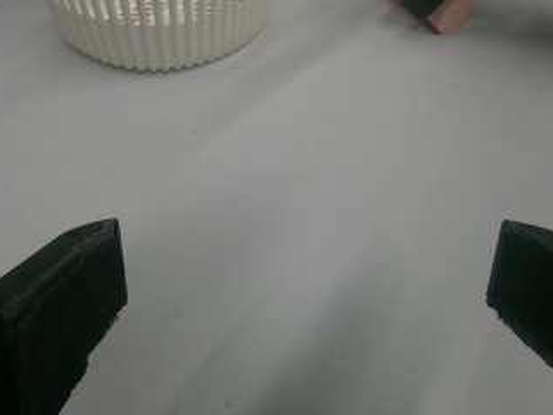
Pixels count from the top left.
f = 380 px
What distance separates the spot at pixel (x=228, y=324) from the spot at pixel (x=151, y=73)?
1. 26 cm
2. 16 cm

2

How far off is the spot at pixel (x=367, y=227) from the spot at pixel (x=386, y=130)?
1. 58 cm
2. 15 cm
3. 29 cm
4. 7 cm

4

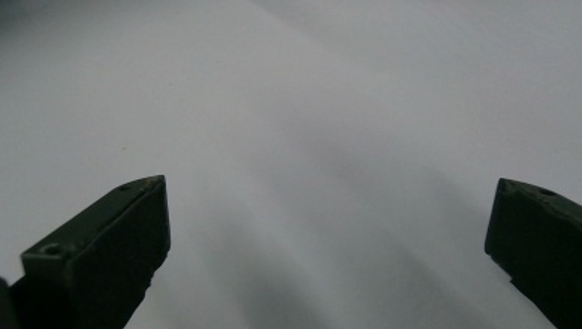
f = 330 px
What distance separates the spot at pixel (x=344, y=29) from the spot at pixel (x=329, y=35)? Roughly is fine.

1 cm.

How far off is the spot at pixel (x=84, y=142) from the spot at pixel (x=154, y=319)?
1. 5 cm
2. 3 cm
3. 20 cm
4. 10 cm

4

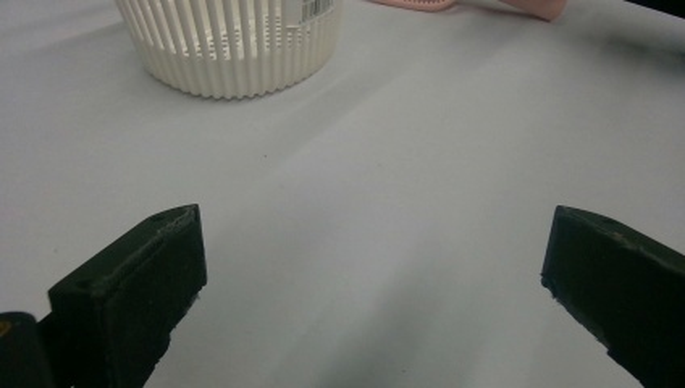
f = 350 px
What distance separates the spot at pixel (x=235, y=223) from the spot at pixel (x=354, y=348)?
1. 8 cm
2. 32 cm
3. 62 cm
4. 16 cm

1

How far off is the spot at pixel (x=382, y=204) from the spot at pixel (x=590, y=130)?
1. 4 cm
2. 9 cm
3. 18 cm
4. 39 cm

3

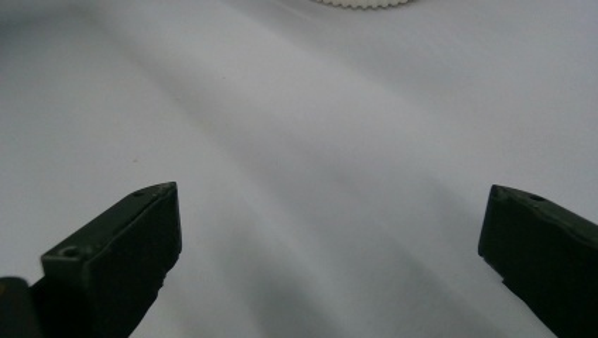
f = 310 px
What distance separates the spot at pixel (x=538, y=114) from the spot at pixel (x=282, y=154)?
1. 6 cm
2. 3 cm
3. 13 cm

3

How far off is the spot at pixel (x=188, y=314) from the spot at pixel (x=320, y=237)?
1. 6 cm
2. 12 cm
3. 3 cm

1

